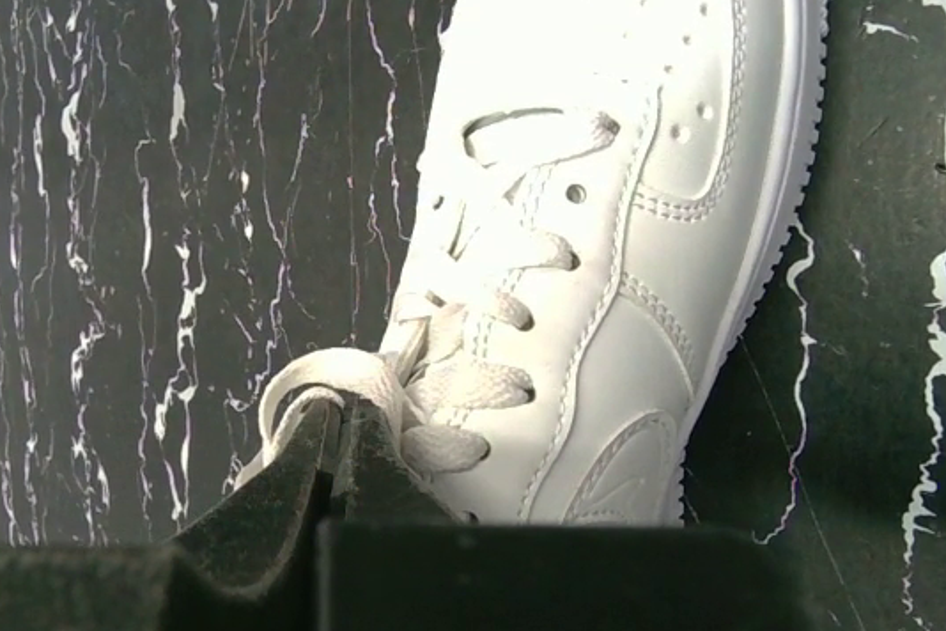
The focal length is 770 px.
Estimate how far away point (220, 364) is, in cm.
36.7
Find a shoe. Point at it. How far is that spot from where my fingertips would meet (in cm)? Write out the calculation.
Where the fingertips would meet: at (341, 418), depth ≈ 14.9 cm
Shoe: at (617, 151), depth ≈ 14.4 cm
Ahead = object depth - fingertip depth = 14.4 - 14.9 = -0.5 cm
Right of the fingertips ≈ 5.2 cm
Down from the fingertips ≈ -5.1 cm
Straight-line distance = √(ahead² + right² + down²) = √((-0.5)² + 5.2² + (-5.1)²) = 7.3 cm
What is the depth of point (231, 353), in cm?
36.0
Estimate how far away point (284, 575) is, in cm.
6.5
